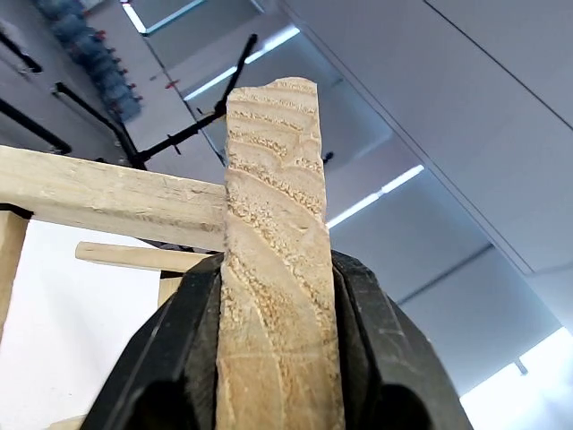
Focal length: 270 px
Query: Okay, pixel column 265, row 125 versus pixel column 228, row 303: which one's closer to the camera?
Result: Pixel column 228, row 303
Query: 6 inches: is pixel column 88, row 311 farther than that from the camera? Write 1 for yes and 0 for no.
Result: 1
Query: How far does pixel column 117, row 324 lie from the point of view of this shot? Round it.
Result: Around 16 inches
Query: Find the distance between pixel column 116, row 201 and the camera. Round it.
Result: Around 4 inches
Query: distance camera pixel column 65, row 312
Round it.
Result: Around 13 inches
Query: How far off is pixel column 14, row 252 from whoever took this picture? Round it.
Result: Around 4 inches
